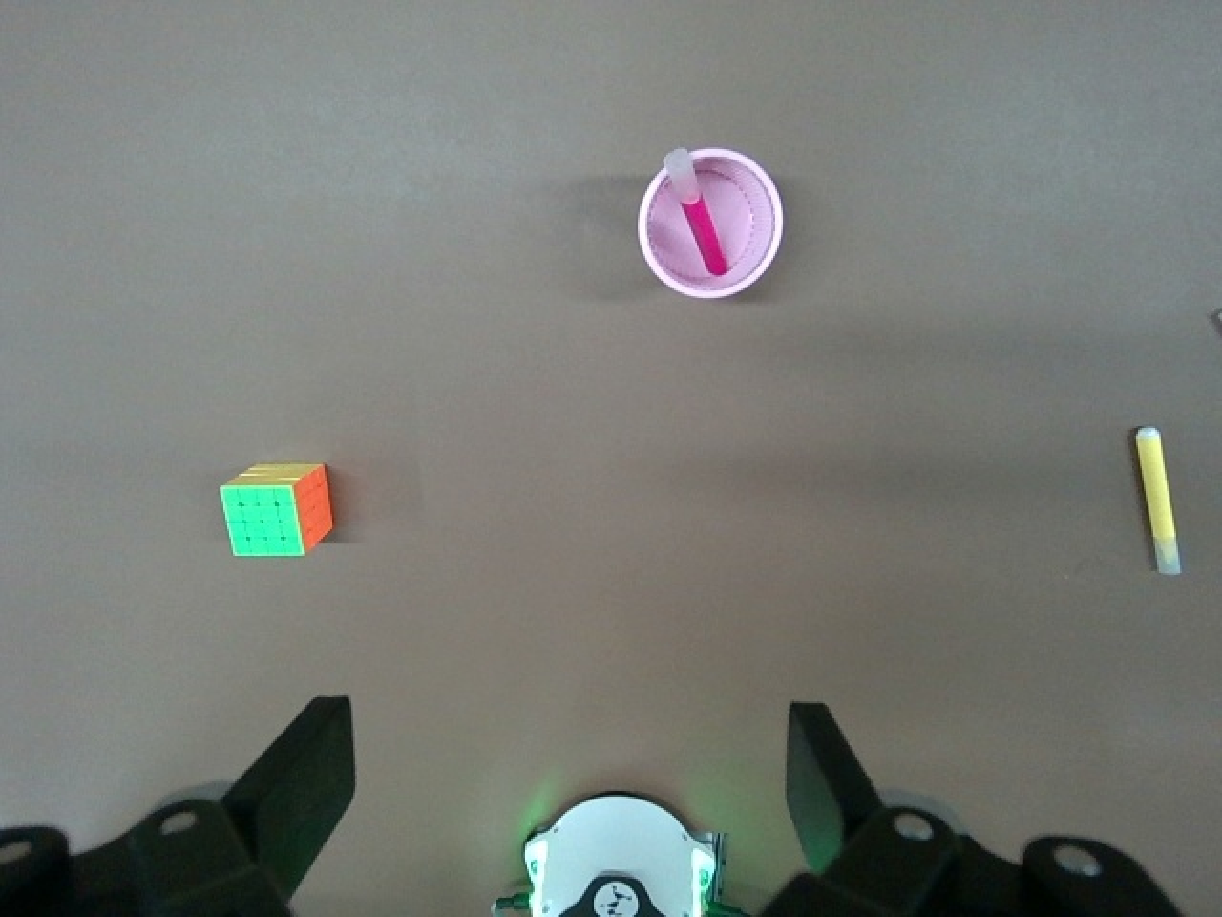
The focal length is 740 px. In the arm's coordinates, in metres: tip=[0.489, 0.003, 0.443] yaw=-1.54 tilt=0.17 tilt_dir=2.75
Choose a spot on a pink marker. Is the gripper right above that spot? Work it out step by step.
Pink marker: at (680, 170)
Where the gripper would land: (641, 410)
Error right in the picture ≈ 0.030 m
Error up in the picture ≈ 0.164 m
Picture right, in the arm's axes = (cos(yaw), sin(yaw)) = (cos(-1.54), sin(-1.54)) = (0.031, -1.000)
Picture up, in the arm's axes = (-sin(yaw), cos(yaw)) = (1.000, 0.031)
Move = error right * picture right + error up * picture up = 0.030 * (0.031, -1.000) + 0.164 * (1.000, 0.031) = (0.165, -0.025) m
Goal = tip + move = (0.489, 0.003) + (0.165, -0.025) = (0.654, -0.022) m
Length of the move = sqrt(0.165^2 + (-0.025)^2) = 0.167 m
Lined up (within 0.02 m)? 0.167 >= 0.02, so no
